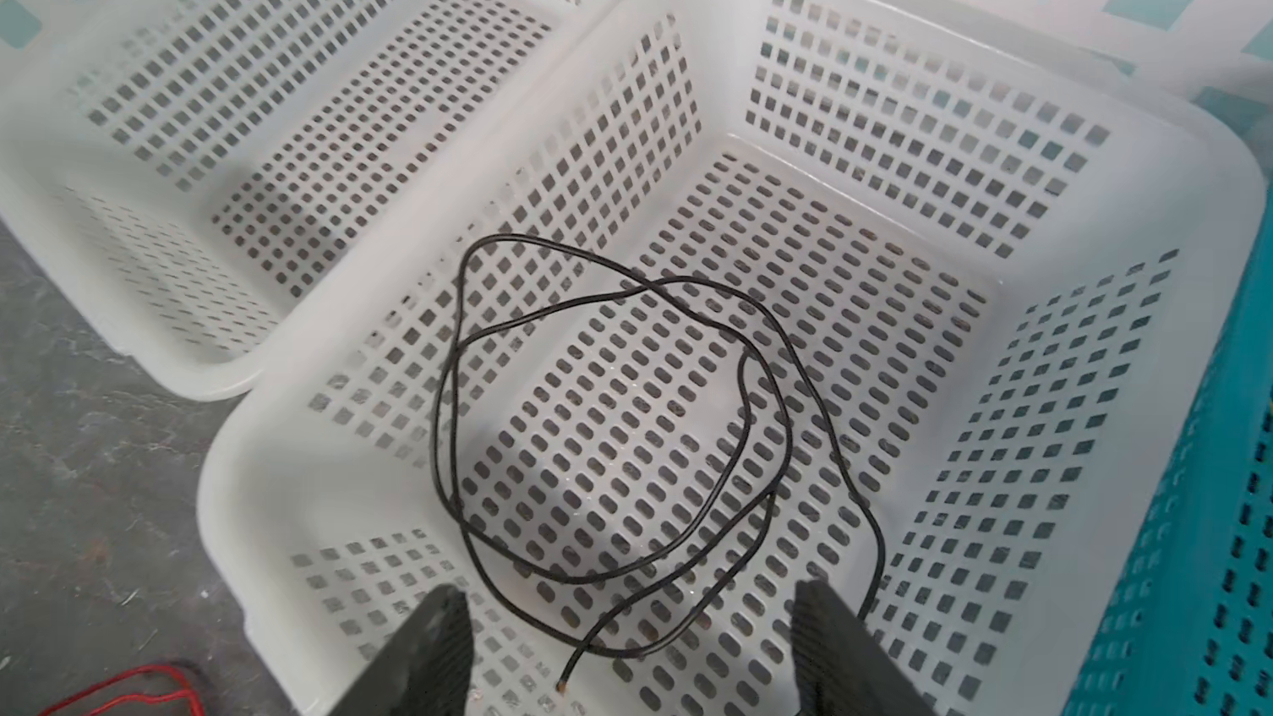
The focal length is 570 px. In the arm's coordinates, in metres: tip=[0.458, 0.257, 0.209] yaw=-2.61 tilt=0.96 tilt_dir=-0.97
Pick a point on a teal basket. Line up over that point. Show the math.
Teal basket: pixel (1262, 705)
Spot straight below the gripper: (675, 634)
Gap right in the image ≈ 0.236 m
Gap up in the image ≈ -0.021 m
Image right, in the arm's axes = (cos(yaw), sin(yaw)) = (cos(-2.61), sin(-2.61)) = (-0.862, -0.507)
Image up, in the arm's axes = (-sin(yaw), cos(yaw)) = (0.507, -0.862)
Move = gap right * image right + gap up * image up = 0.236 * (-0.862, -0.507) + (-0.021) * (0.507, -0.862) = (-0.214, -0.102) m
Target = tip + move = (0.458, 0.257) + (-0.214, -0.102) = (0.244, 0.155) m
Distance to move = sqrt((-0.214)^2 + (-0.102)^2) = 0.237 m
Lined up before moving (within 0.02 m)? 0.237 >= 0.02, so no
